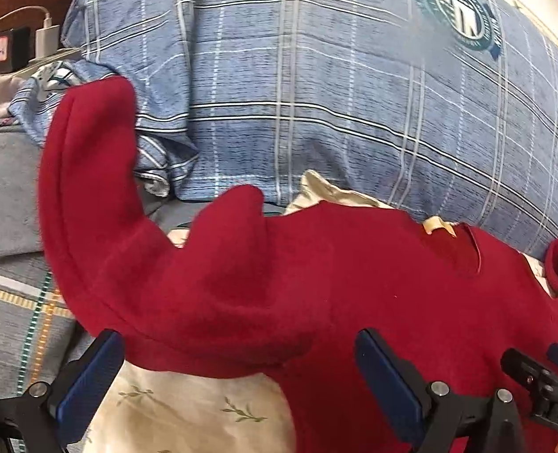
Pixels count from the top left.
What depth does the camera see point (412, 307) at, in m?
The estimated depth of point (412, 307) from the camera is 0.179 m.
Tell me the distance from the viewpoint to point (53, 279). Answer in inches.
In this image, the depth of point (53, 279) is roughly 5.3 in.
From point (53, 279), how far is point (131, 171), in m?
The direct distance between point (53, 279) and point (131, 171) works out to 0.124 m.
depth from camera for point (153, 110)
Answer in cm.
Point (153, 110) lies at roughly 24.4 cm from the camera.
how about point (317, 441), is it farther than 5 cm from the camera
yes
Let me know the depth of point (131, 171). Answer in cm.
Along the camera's viewing axis, point (131, 171) is 22.2 cm out.
